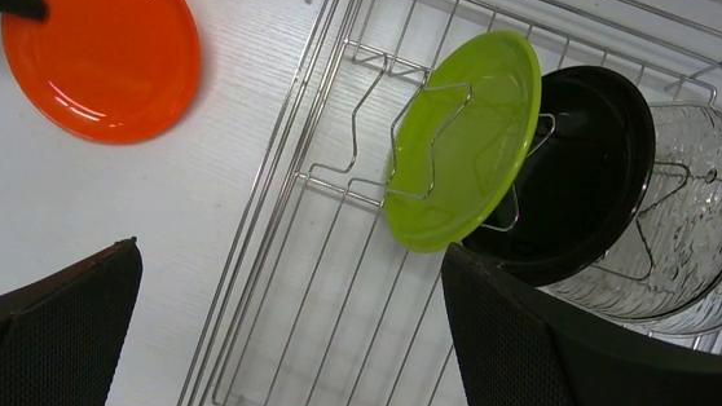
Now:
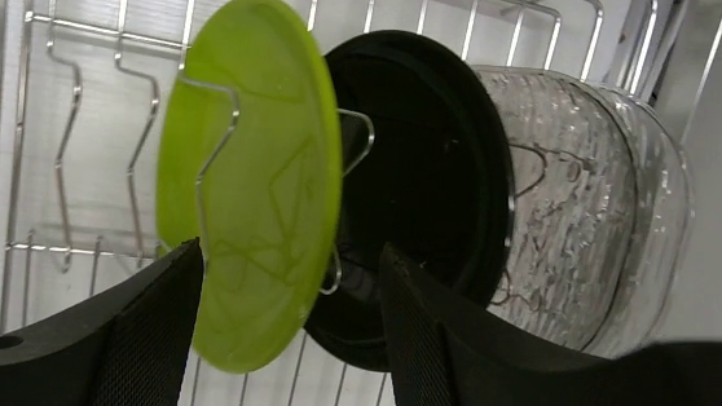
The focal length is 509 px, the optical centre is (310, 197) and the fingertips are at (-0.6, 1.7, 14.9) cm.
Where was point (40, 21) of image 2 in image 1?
[352, 44]
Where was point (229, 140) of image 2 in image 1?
[456, 117]
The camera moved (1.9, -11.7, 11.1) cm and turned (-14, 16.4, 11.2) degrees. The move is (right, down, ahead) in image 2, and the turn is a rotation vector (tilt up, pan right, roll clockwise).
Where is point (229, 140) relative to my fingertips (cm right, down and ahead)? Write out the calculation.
Match in image 1: (456, 117)
Lens distortion: small
Without the rotation = (456, 117) rotated by (14, -16.4, -11.2) degrees = (280, -27)
Disparity in y = -27 - 140 = -167 px
Pixels from centre = -27 - 197 = -224 px
Depth = (focal length * move down - pixels from centre * move ahead) / disparity = (509 * (-11.7) - (-224) * 11.1) / (-167) = (-5955.3 - (-2486.4)) / (-167) = -3468.9 / (-167) = 20.8 cm
Right of the camera = (x - centre x) * depth / focal length = (229 - 310) * 20.8 / 509 = -3.3 cm
Down from the camera = (y - centre y) * depth / focal length = (140 - 197) * 20.8 / 509 = -2.3 cm
From the fingertips = (right, down, depth) - fingertips = (-3.3, -2.3, 20.8) - (-0.6, 1.7, 14.9) = (-2.7, -4.0, 5.9) cm
Between the fingers? no
